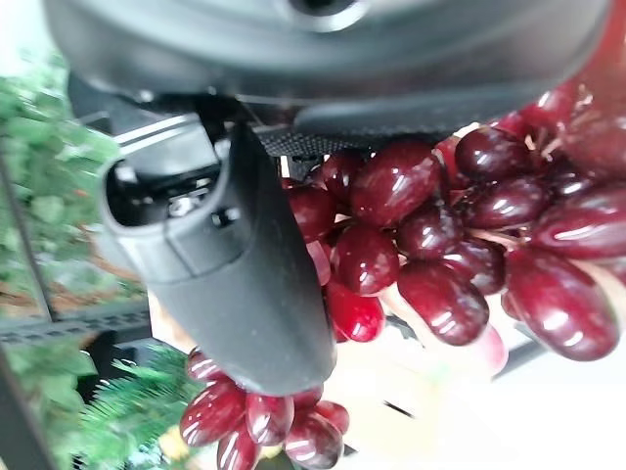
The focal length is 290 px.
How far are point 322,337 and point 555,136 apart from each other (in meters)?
0.090

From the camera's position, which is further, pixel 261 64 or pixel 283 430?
pixel 283 430

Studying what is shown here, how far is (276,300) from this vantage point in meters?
0.065

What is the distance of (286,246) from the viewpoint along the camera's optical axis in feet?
0.213

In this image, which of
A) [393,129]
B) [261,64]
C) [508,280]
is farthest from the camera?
[508,280]

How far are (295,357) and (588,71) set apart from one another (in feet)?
0.347

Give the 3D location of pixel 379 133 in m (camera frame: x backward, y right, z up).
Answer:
(-0.071, 0.016, 0.027)

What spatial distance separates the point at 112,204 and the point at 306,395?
0.099 metres

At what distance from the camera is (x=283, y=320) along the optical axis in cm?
6.9

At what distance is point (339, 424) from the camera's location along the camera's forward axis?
0.123 metres

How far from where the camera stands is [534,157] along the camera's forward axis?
0.089m

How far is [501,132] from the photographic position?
0.092m

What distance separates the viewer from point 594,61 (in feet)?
0.235

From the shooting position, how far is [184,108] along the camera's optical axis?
4.8 centimetres

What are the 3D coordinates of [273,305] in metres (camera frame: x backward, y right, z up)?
(-0.065, -0.008, -0.014)

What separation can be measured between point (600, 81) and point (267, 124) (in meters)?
0.084

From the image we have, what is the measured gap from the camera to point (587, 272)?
0.240ft

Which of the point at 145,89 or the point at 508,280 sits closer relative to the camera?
the point at 145,89

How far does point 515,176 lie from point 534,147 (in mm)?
13

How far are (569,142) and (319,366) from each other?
0.312 ft

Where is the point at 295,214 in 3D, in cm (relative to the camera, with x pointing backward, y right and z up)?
(-9.5, -0.5, 0.9)

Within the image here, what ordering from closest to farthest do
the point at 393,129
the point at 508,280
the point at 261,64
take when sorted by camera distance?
the point at 261,64 < the point at 393,129 < the point at 508,280
